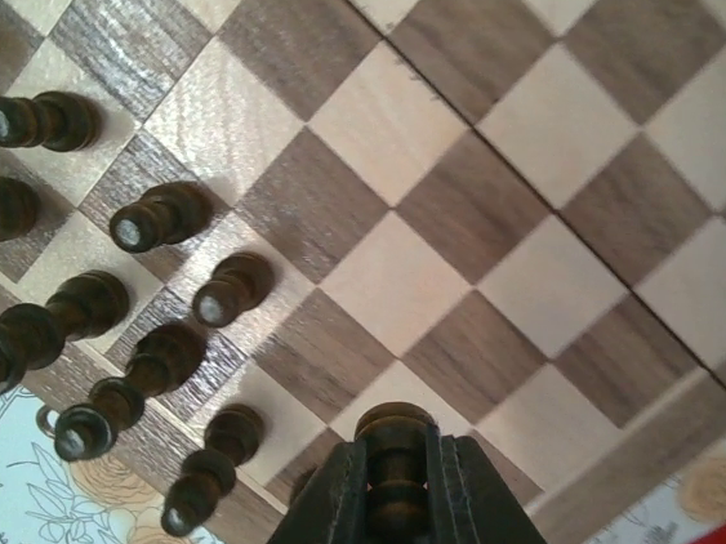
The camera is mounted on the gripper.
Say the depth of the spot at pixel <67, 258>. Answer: 158 millimeters
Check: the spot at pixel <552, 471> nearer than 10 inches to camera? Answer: yes
